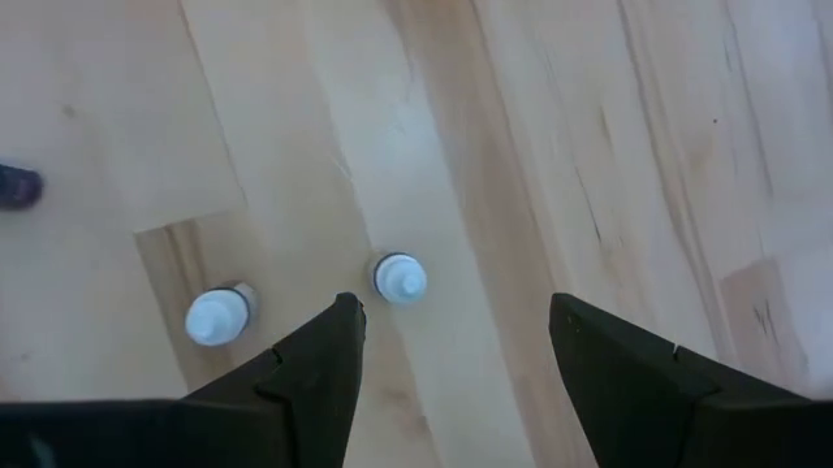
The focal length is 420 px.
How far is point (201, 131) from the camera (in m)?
0.168
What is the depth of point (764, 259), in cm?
24.0
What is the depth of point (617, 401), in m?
0.075
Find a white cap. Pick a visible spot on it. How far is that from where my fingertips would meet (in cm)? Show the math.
Where the fingertips would meet: pixel (458, 308), depth ≈ 10.9 cm
White cap: pixel (400, 278), depth ≈ 15.1 cm
Forward = object depth − fingertip depth = 15.1 − 10.9 = 4.2 cm
Right of the fingertips ≈ -1.7 cm
Down from the fingertips ≈ -0.3 cm
Distance = √(forward² + right² + down²) = √(4.2² + (-1.7)² + (-0.3)²) = 4.5 cm
